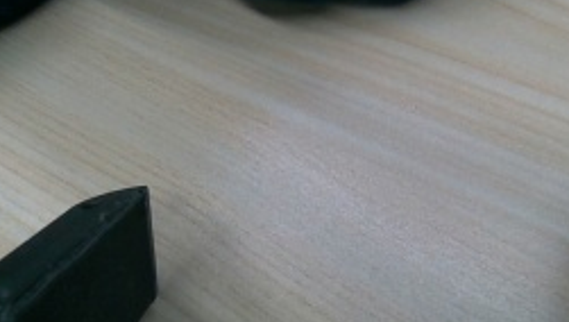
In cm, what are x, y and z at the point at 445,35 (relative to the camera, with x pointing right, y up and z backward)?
(4.3, 3.3, -12.7)

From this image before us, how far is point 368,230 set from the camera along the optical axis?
10.4 centimetres

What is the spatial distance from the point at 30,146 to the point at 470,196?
0.102m

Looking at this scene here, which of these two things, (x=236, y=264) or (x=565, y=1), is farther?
(x=565, y=1)

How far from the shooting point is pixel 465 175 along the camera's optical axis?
107 mm

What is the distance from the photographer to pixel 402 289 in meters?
0.097

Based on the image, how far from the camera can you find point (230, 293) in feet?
0.331

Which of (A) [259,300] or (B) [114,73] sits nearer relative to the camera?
(A) [259,300]

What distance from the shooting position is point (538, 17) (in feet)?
0.416

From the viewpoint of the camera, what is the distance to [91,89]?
128 millimetres

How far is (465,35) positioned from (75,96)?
0.100 metres

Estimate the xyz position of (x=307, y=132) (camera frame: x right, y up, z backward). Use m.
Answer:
(0.006, 0.007, -0.117)

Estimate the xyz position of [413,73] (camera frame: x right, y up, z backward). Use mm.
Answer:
(33, 22, -122)

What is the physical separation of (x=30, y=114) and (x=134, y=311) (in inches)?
2.75

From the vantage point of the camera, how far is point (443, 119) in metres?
0.115

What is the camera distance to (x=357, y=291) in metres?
0.098

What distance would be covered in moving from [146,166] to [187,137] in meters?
0.011

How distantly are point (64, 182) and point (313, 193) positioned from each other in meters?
0.056

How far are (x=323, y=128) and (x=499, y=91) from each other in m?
0.045

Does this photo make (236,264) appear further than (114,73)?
No

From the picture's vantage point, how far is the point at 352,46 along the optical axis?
0.418 feet
